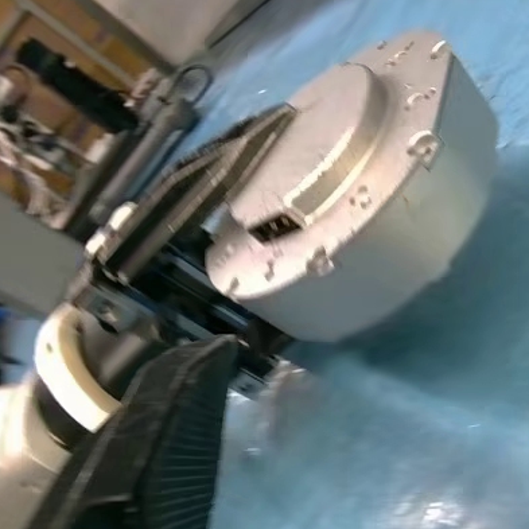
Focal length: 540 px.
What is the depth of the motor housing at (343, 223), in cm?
13.1
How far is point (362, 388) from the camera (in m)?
0.189
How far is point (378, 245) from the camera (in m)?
0.115
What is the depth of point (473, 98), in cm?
12.6
